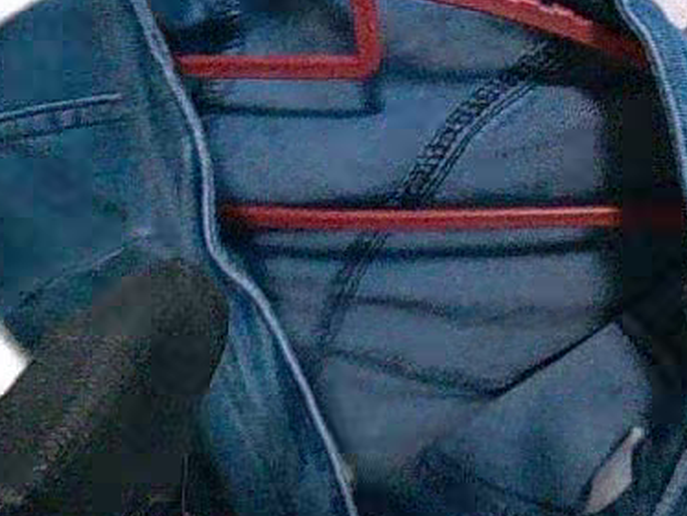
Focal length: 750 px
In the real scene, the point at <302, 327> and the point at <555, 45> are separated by 0.122 meters, point to point.
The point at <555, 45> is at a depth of 0.213 meters.
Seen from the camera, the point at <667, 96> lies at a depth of 0.176 meters.
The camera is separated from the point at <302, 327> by 0.257 meters.
